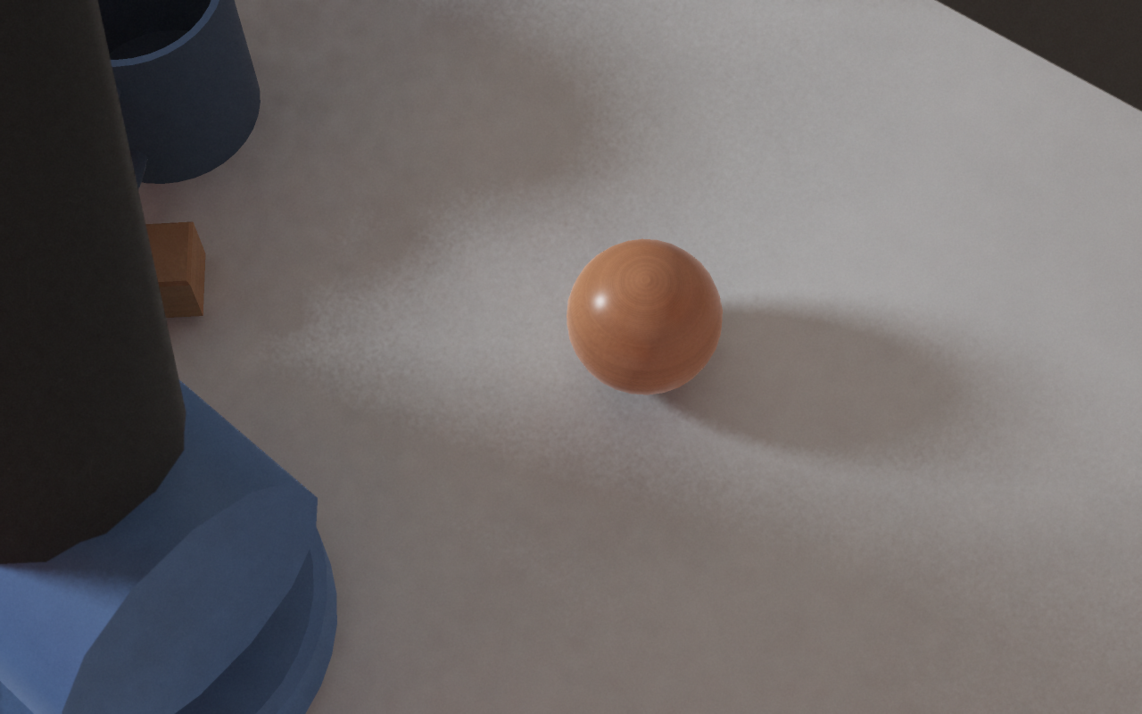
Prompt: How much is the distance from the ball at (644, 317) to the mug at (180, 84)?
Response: roughly 19.5cm

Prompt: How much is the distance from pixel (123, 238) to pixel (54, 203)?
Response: roughly 3.8cm

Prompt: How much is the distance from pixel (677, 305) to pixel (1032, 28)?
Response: roughly 95.2cm

